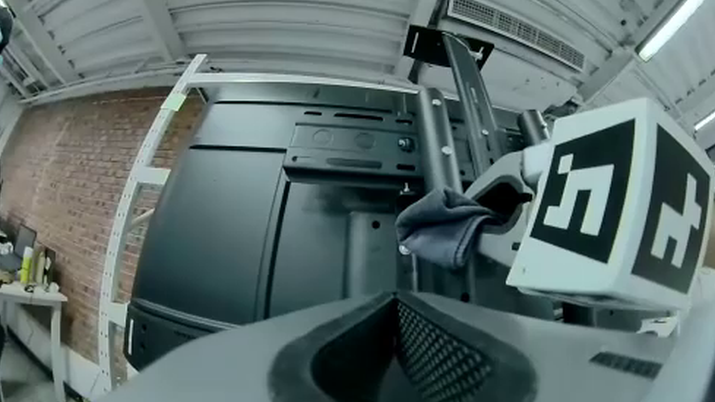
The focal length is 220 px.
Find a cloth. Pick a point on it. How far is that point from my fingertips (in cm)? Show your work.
Where the fingertips would meet: pixel (403, 283), depth ≈ 11.0 cm
Cloth: pixel (439, 228), depth ≈ 18.8 cm
Forward = object depth − fingertip depth = 18.8 − 11.0 = 7.8 cm
Right of the fingertips ≈ 3.6 cm
Down from the fingertips ≈ -1.2 cm
Total distance = √(forward² + right² + down²) = √(7.8² + 3.6² + (-1.2)²) = 8.7 cm
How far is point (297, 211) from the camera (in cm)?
35.4
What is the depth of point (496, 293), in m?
0.305
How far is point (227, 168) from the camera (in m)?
0.369
